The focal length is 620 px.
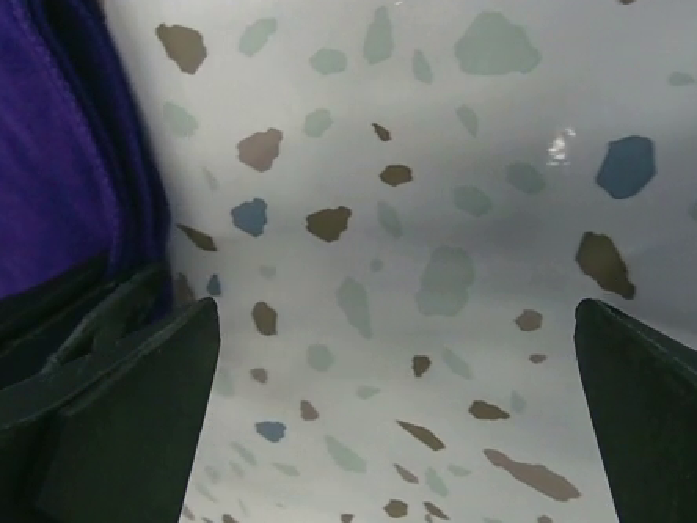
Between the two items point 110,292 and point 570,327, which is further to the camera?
point 110,292

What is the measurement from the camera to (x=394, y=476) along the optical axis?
233 mm

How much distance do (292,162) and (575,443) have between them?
0.118 metres

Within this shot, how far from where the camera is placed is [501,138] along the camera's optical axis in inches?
5.72

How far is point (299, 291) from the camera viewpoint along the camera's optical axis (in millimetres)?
213

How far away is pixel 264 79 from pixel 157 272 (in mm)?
96

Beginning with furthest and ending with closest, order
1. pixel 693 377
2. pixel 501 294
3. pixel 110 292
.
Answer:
pixel 110 292 > pixel 501 294 > pixel 693 377

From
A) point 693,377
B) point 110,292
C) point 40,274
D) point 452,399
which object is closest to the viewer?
point 693,377

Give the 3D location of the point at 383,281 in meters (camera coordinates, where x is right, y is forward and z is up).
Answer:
(0.011, 0.189, -0.006)

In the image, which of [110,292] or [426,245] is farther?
[110,292]

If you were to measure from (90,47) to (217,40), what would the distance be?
0.163 ft

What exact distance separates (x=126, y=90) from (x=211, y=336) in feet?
0.344

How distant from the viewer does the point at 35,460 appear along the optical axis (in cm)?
8.0

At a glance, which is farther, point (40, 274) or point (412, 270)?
point (40, 274)

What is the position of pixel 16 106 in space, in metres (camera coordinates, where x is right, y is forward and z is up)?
(-0.117, 0.225, 0.055)

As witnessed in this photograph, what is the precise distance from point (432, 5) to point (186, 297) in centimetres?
15.8

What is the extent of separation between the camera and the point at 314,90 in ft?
0.554

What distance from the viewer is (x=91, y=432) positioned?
93 millimetres

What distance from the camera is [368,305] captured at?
19.8 cm

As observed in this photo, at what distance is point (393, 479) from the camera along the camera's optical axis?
9.23 inches

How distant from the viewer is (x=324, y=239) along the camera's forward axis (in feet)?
0.637

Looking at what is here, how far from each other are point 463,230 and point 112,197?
122 millimetres

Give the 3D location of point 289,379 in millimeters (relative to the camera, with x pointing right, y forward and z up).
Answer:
(-22, 240, -45)
